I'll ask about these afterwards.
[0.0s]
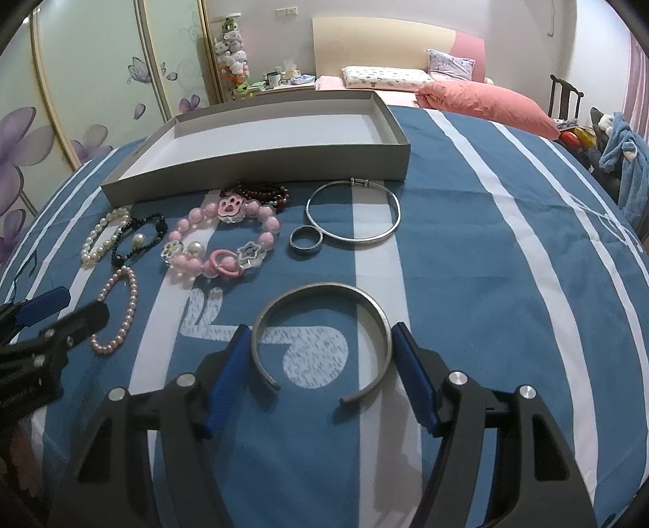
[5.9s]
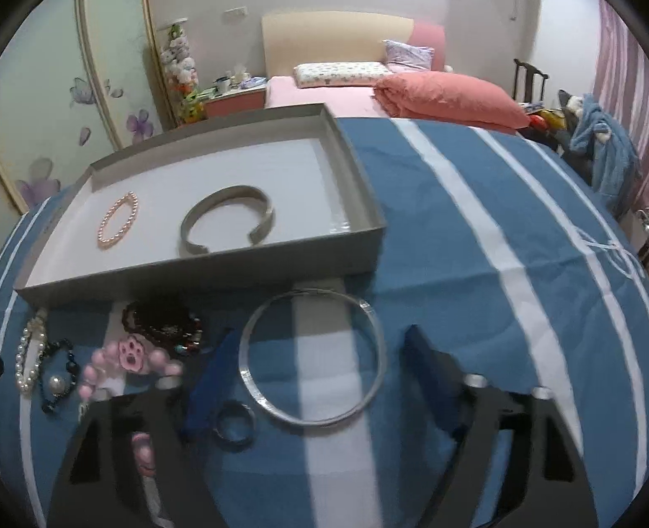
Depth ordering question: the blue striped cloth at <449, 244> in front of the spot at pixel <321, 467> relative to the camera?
no
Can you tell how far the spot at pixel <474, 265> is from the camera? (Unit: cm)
The spot at pixel <474, 265> is at a depth of 14.6 centimetres.
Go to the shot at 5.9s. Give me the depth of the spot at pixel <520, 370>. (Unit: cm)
The camera is separated from the spot at pixel <520, 370> by 10.1 centimetres.
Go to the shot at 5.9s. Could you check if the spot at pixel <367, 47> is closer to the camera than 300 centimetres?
yes
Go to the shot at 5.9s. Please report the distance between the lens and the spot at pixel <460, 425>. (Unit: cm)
From where the picture was taken, the spot at pixel <460, 425> is about 5.6 centimetres away.
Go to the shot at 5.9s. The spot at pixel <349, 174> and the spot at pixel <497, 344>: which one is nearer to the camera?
For the spot at pixel <349, 174> versus the spot at pixel <497, 344>, closer to the camera is the spot at pixel <497, 344>.
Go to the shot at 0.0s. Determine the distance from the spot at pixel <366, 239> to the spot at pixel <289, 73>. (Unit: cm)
The distance from the spot at pixel <366, 239> to the spot at pixel <289, 73> is 209.6 centimetres.
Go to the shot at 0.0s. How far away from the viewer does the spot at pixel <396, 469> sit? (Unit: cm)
Along the camera's viewing axis, the spot at pixel <396, 469> is 8.2 centimetres out.
